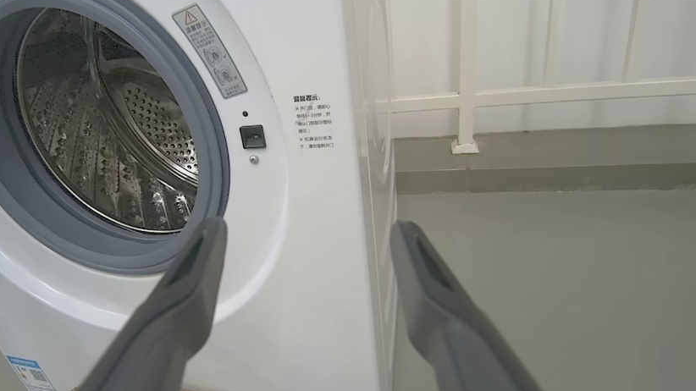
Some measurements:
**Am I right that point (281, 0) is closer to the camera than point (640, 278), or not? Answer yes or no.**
yes

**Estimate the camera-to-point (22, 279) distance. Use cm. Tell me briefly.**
49.1cm from the camera.

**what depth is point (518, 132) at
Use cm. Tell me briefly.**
The camera is 126.5cm from point (518, 132).

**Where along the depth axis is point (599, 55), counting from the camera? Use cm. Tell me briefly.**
The camera is 104.5cm from point (599, 55).

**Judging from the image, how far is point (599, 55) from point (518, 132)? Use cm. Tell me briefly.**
Looks like 29.0cm.

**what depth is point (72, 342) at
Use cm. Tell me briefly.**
Point (72, 342) sits about 52.8cm away.

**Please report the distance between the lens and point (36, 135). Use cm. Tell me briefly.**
49.5cm, roughly.

